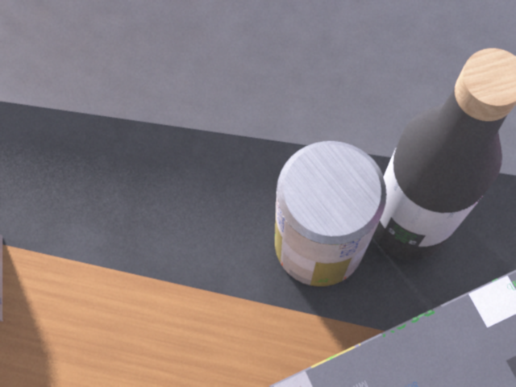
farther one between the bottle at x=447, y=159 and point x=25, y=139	Point x=25, y=139
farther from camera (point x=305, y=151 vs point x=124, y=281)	Point x=124, y=281
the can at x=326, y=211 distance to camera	45.3 centimetres
